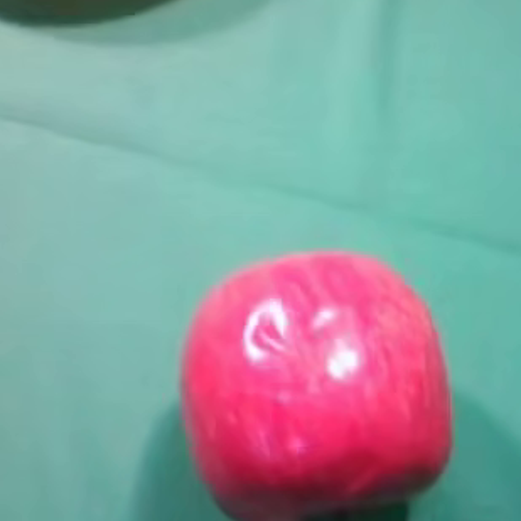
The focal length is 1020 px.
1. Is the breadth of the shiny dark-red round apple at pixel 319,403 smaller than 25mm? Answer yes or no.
No.
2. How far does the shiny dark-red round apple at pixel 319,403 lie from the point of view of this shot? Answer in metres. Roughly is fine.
Around 0.22m.
